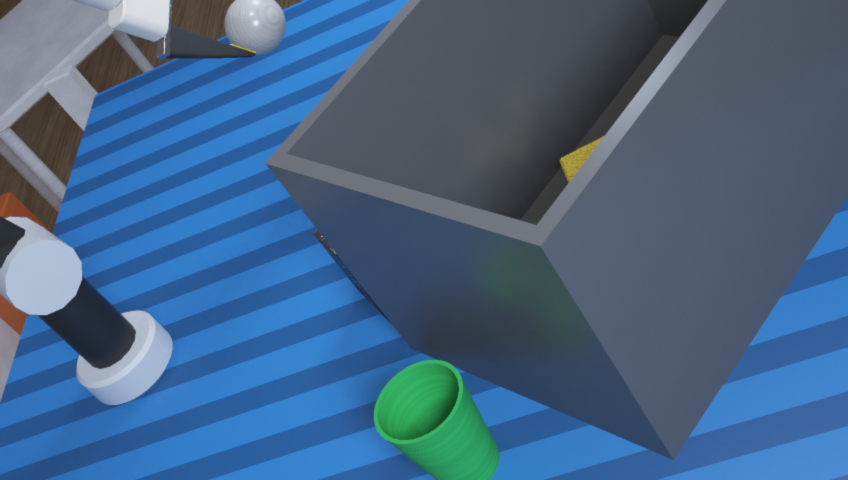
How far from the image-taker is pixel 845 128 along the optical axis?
0.86 metres

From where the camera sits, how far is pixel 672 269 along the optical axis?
75.7cm

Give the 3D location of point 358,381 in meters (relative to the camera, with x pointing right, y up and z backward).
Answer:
(-0.053, -0.114, -0.994)

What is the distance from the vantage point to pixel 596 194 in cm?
69.1

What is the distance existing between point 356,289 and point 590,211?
414 millimetres

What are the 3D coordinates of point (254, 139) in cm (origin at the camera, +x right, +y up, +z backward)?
(-18.1, 10.7, -131.6)

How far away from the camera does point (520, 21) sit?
38.40 inches

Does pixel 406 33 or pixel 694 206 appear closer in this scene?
pixel 694 206

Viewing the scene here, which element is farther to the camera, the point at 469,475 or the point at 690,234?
the point at 469,475

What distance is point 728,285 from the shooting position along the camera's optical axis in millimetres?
804

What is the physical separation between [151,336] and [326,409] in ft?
0.70

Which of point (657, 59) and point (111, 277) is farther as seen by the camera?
point (111, 277)

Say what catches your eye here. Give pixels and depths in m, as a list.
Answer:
- cup (425,410): 0.877 m

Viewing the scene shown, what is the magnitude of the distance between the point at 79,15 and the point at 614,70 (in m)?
1.78

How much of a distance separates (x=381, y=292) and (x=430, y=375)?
0.09m

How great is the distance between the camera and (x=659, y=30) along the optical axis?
1.10 m

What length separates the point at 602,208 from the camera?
698mm

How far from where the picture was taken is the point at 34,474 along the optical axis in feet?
3.65
